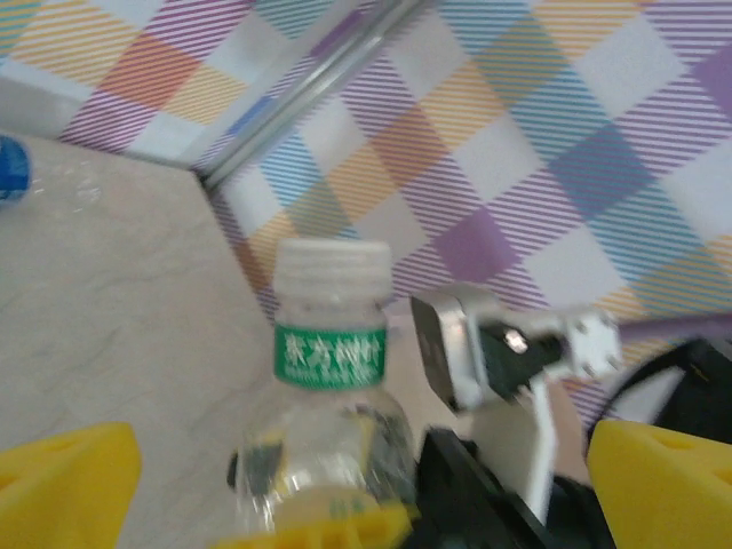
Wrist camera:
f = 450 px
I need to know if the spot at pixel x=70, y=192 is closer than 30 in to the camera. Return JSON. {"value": true}
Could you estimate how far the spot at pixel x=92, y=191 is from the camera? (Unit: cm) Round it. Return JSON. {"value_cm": 52}
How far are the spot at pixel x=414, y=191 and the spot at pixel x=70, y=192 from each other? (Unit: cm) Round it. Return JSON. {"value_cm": 42}
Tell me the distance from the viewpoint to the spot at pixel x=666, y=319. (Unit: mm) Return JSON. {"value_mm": 521}
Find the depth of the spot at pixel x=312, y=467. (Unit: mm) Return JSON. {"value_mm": 135}
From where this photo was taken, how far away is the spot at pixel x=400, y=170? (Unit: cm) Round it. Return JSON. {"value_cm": 64}
